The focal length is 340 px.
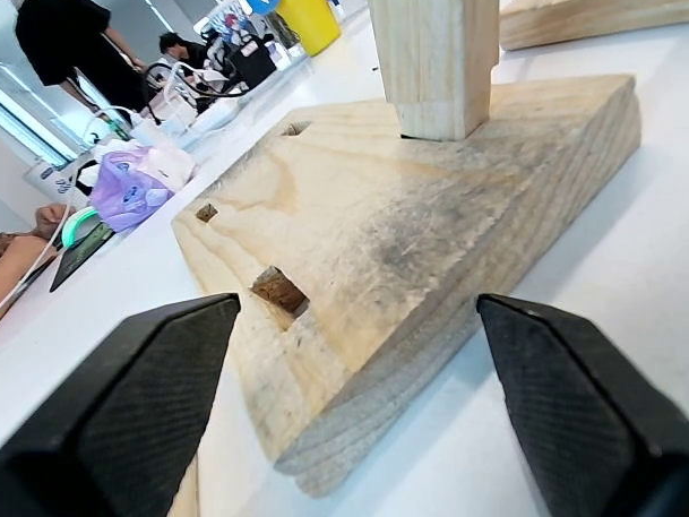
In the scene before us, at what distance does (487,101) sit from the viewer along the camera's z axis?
12.8 cm

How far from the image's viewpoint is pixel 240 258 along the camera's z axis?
0.16 m

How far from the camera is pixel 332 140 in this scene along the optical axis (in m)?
0.21

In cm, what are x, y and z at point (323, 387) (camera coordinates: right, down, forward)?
(-0.6, 3.3, 8.6)

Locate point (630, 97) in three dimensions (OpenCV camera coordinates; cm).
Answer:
(9.2, -5.2, 11.1)

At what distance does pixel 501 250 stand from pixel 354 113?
0.503 ft

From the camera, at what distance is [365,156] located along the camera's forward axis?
0.17 metres

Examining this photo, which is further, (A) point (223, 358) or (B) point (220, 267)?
(B) point (220, 267)

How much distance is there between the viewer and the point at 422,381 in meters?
0.10

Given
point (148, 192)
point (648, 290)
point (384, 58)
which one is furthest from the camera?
point (148, 192)

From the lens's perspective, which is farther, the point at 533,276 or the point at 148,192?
the point at 148,192

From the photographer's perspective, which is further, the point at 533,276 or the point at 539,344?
the point at 533,276

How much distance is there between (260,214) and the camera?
189 mm

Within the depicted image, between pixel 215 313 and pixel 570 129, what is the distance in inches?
4.51

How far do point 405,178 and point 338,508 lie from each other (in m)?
0.11

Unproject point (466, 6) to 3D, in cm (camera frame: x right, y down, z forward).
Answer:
(3.7, -7.6, 10.8)

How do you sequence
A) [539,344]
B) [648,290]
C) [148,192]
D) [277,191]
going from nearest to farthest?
[539,344], [648,290], [277,191], [148,192]

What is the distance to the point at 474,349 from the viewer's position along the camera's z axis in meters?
0.10

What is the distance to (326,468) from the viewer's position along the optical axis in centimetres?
9.0

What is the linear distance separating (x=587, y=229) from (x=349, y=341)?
0.282 ft

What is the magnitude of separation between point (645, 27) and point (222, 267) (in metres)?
0.24

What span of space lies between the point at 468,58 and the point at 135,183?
21.69 inches

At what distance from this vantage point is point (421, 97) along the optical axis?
0.13 meters
